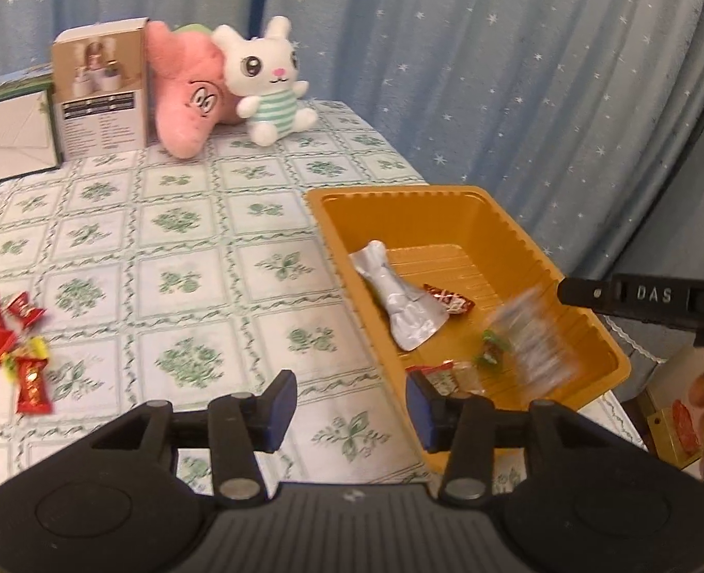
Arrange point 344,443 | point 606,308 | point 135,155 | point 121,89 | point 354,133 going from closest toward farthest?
1. point 606,308
2. point 344,443
3. point 121,89
4. point 135,155
5. point 354,133

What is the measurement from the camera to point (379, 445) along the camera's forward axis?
0.848 ft

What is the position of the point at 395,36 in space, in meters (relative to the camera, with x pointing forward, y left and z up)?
(0.685, -0.090, 0.523)

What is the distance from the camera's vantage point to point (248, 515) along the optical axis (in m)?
0.053

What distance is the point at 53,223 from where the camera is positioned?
1.105 ft

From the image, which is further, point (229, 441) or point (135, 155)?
point (135, 155)

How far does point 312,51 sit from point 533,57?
0.523 meters

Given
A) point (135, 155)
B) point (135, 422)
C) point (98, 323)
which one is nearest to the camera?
point (135, 422)

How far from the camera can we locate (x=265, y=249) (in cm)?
37.3

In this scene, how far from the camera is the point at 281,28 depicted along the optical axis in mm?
471

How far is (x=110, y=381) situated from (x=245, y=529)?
0.259 m

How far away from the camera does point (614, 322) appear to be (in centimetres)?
102.4

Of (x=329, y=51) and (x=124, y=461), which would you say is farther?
(x=329, y=51)

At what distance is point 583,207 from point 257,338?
105.5cm

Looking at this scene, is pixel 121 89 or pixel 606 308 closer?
pixel 606 308

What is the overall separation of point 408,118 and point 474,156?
186 mm

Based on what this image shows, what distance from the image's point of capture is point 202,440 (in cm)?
8.8

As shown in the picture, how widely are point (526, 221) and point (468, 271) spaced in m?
0.825

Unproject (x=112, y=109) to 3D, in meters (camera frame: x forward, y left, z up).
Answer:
(0.414, 0.328, 0.241)

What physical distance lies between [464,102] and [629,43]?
530mm

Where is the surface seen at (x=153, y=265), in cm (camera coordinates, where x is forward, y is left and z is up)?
(33.1, 18.7, 2.0)

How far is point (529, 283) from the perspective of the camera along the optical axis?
0.359 metres

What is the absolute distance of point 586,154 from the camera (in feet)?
2.945
